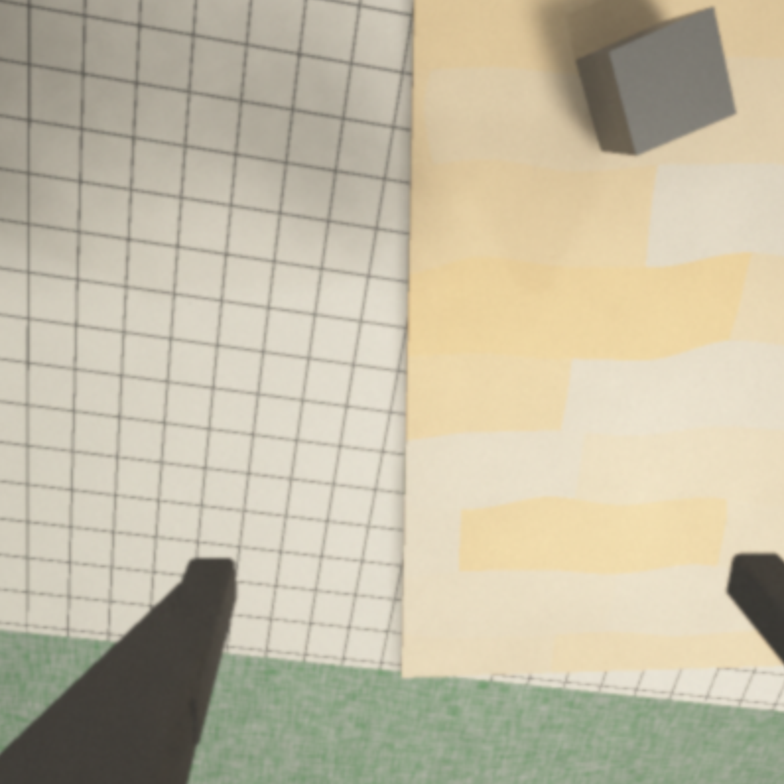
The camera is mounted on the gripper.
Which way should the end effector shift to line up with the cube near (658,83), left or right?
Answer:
That's right.
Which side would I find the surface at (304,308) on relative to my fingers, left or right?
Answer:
The answer is left.
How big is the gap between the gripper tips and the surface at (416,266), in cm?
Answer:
Approximately 10.2 centimetres.
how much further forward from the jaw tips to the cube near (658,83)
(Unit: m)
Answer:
Estimated 0.071 metres.
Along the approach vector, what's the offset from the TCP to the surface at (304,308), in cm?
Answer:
About 9.6 centimetres along the axis.
